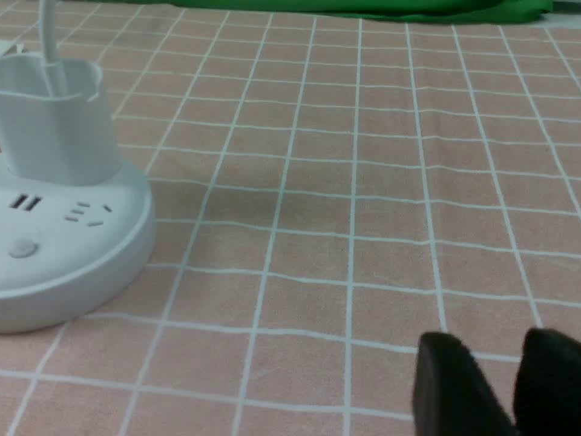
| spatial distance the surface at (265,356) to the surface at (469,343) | 10 cm. |
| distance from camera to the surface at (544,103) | 47 cm. |
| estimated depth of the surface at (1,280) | 27 cm. |
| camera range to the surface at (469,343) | 28 cm. |
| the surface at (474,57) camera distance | 54 cm. |
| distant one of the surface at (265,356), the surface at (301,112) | The surface at (301,112). |
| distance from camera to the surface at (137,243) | 30 cm. |
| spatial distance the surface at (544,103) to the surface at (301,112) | 21 cm. |
